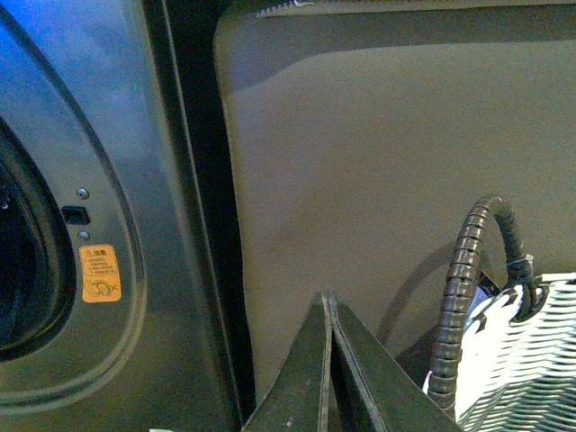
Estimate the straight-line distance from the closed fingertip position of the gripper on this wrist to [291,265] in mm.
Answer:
202

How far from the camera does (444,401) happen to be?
152 mm

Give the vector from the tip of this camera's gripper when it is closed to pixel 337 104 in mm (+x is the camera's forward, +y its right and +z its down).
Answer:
(128, 24, -96)

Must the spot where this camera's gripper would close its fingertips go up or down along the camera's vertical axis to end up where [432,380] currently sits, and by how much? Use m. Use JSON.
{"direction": "down", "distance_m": 0.046}

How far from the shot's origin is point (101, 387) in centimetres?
37.2

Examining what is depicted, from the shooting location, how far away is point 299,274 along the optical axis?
30.6 cm

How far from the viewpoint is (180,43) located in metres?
0.223

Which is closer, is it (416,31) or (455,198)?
(416,31)

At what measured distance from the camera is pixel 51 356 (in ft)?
1.194

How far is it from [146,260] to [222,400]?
0.601 feet

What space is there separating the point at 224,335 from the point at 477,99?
0.284 metres

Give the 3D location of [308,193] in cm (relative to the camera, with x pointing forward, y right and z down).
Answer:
(26.4, 1.4, -2.0)

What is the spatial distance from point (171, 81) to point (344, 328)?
0.198 meters

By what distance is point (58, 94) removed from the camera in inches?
8.63

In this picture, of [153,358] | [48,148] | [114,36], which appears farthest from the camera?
[153,358]

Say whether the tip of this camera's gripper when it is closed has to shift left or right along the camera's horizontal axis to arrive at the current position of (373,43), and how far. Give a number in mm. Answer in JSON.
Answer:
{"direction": "right", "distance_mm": 42}

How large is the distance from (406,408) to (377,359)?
0.013 metres

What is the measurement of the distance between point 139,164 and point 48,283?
0.517 ft

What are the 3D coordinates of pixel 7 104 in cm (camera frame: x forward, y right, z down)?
(22.7, -18.0, -7.4)

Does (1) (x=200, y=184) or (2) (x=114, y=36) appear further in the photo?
(1) (x=200, y=184)

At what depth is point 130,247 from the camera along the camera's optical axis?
0.280 meters

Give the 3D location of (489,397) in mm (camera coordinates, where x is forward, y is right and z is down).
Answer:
(340, 192, 170)

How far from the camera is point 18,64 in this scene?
0.694ft

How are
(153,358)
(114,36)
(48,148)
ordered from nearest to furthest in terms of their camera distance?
(114,36) → (48,148) → (153,358)

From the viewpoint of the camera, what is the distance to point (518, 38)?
202 millimetres

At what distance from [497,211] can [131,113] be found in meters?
0.219

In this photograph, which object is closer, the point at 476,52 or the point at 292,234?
the point at 476,52
